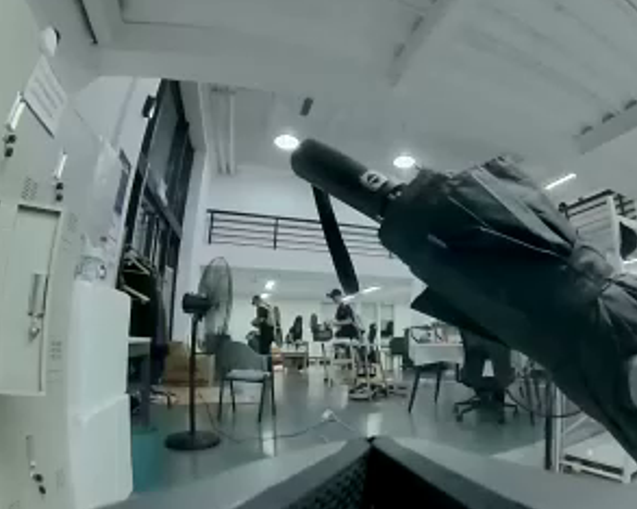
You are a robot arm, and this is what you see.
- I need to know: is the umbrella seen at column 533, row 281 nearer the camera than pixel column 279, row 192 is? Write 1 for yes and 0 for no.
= 1
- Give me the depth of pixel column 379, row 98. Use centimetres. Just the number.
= 213.1
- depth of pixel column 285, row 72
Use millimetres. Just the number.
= 1919
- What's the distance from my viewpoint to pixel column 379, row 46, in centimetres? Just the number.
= 189.2
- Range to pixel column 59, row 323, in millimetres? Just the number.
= 998
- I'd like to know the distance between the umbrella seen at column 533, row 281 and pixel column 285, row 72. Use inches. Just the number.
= 84.8
